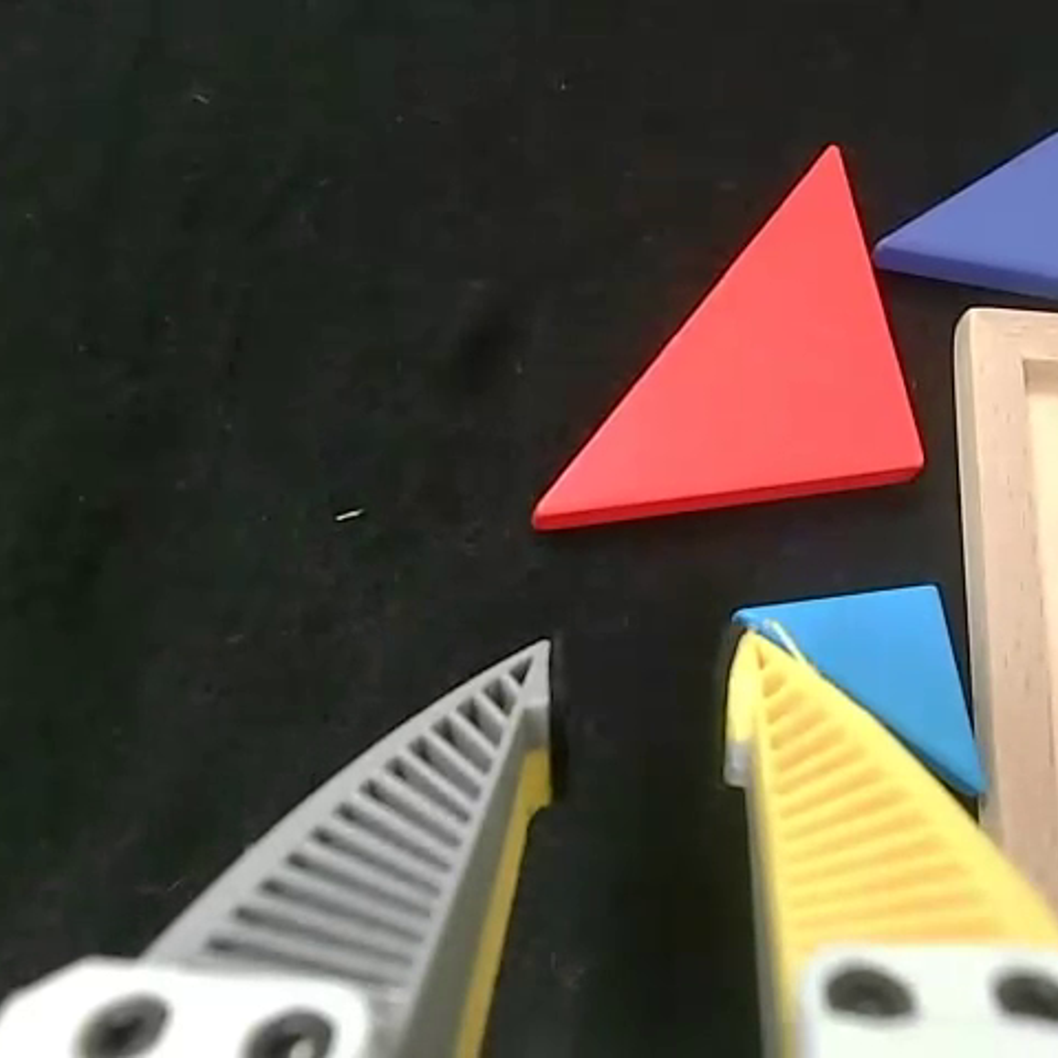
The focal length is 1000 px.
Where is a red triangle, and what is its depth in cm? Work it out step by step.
Location: (770, 397)
Edges: (679, 332), (867, 486)
Size in pixels = √((867 − 679)² + (486 − 332)²) = 243 px
Actual size ≈ 4.1 cm
Depth = focal length × actual size ÷ size in pixels = 1000 × 4.1 ÷ 243 = 16.9 cm
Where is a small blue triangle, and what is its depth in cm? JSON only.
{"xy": [1045, 230], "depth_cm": 18.9}
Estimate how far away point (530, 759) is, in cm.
12.1
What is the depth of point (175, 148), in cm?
19.1
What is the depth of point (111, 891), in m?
0.148
